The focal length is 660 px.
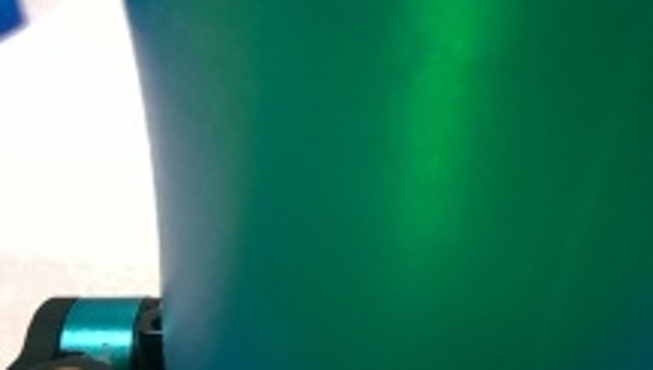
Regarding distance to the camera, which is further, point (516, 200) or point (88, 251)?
point (88, 251)

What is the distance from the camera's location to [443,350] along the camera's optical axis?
0.161 feet

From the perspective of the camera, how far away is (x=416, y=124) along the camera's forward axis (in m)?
0.043

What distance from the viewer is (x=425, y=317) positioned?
4.8cm

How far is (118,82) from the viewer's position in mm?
319

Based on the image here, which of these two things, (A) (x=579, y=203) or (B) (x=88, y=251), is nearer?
(A) (x=579, y=203)

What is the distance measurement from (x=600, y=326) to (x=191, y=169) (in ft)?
0.111

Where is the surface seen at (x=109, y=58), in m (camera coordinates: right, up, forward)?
(-0.113, 0.065, 0.344)

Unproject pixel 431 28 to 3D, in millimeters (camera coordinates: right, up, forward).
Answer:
(6, 10, 41)

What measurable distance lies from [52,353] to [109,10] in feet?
1.169

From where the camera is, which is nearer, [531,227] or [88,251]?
[531,227]

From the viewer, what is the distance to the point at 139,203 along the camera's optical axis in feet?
0.784

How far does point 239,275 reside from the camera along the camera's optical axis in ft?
0.175

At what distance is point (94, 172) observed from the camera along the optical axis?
256 millimetres

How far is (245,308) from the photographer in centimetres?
5.4

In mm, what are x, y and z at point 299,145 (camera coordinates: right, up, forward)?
(-2, 3, 46)

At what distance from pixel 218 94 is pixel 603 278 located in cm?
3.1

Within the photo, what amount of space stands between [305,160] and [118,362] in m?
0.054

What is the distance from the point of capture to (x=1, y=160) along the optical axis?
264 millimetres
